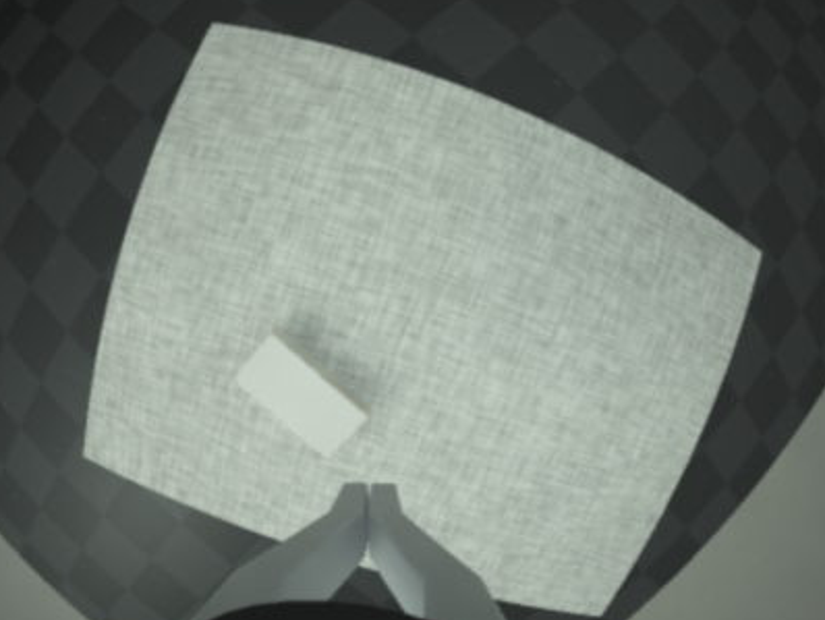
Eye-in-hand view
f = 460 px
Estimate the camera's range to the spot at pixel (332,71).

21cm.

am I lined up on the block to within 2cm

Nope.

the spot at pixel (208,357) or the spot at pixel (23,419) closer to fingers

The spot at pixel (208,357).

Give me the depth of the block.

22cm.

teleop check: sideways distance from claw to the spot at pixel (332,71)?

3cm to the left.

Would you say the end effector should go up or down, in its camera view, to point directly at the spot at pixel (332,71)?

Up.

